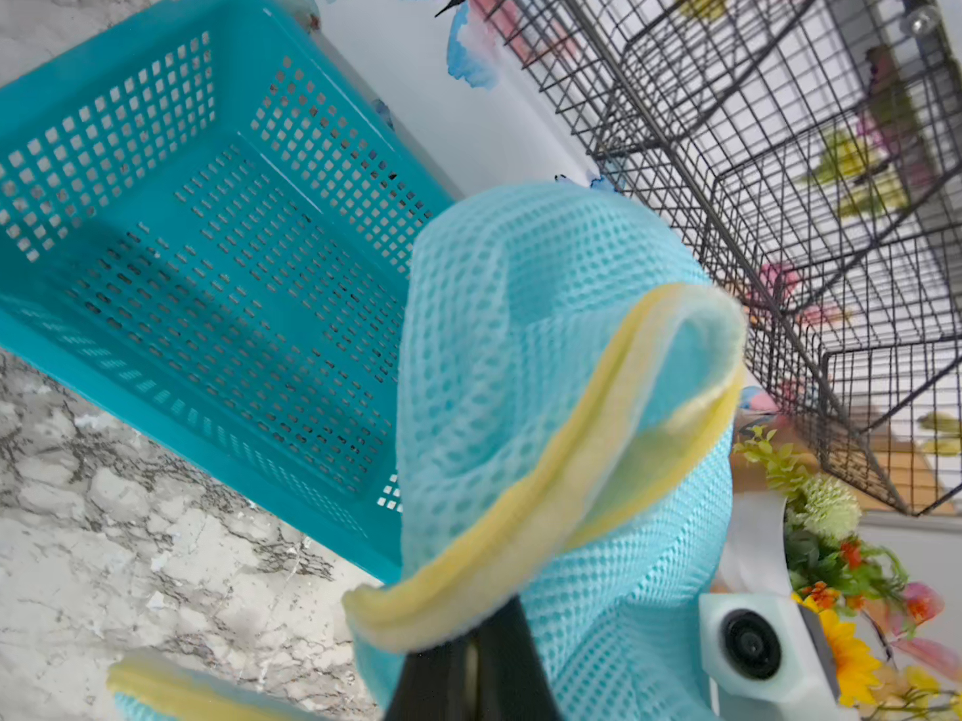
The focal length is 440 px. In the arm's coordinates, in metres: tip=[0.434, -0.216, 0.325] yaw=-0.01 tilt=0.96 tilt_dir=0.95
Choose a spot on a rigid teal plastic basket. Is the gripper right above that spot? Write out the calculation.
Rigid teal plastic basket: pixel (165, 216)
Spot straight below the gripper: (197, 499)
Error right in the picture ≈ -0.050 m
Error up in the picture ≈ 0.197 m
Picture right, in the arm's axes = (cos(yaw), sin(yaw)) = (cos(-0.01), sin(-0.01)) = (1.000, -0.010)
Picture up, in the arm's axes = (-sin(yaw), cos(yaw)) = (0.010, 1.000)
Move = error right × picture right + error up × picture up = -0.050 × (1.000, -0.010) + 0.197 × (0.010, 1.000) = (-0.048, 0.198) m
New position = tip + move = (0.434, -0.216) + (-0.048, 0.198) = (0.386, -0.018) m
Length of the move = √((-0.048)² + 0.198²) = 0.204 m
Lined up (within 0.02 m)? 0.204 ≥ 0.02, so no
